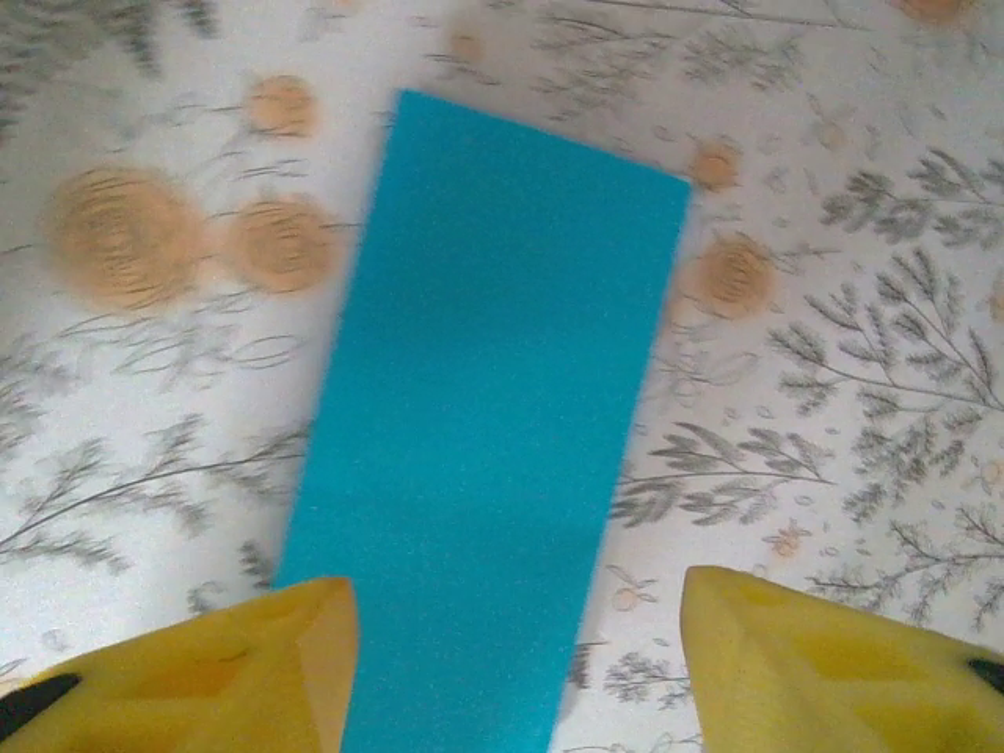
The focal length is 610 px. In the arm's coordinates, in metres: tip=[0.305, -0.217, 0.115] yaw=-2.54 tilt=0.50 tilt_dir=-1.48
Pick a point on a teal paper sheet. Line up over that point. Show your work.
Teal paper sheet: at (499, 320)
Where the gripper would land: (437, 487)
Offset right in the image ≈ 0.020 m
Offset up in the image ≈ 0.050 m
Image right, in the arm's axes = (cos(yaw), sin(yaw)) = (cos(-2.54), sin(-2.54)) = (-0.824, -0.566)
Image up, in the arm's axes = (-sin(yaw), cos(yaw)) = (0.566, -0.824)
Move = offset right * image right + offset up * image up = 0.020 * (-0.824, -0.566) + 0.050 * (0.566, -0.824) = (0.012, -0.053) m
Goal = tip + move = (0.305, -0.217) + (0.012, -0.053) = (0.317, -0.270) m
Distance to move = sqrt(0.012^2 + (-0.053)^2) = 0.054 m
Already lined up (within 0.02 m)? 0.054 >= 0.02, so no
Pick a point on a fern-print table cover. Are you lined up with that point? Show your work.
Fern-print table cover: at (818, 451)
Where the gripper would land: (437, 487)
Offset right in the image ≈ 0.140 m
Offset up in the image ≈ 0.004 m
Image right, in the arm's axes = (cos(yaw), sin(yaw)) = (cos(-2.54), sin(-2.54)) = (-0.824, -0.566)
Image up, in the arm's axes = (-sin(yaw), cos(yaw)) = (0.566, -0.824)
Move = offset right * image right + offset up * image up = 0.140 * (-0.824, -0.566) + 0.004 * (0.566, -0.824) = (-0.113, -0.083) m
Goal = tip + move = (0.305, -0.217) + (-0.113, -0.083) = (0.192, -0.300) m
Distance to move = sqrt((-0.113)^2 + (-0.083)^2) = 0.140 m
Lined up (within 0.02 m)? 0.140 >= 0.02, so no
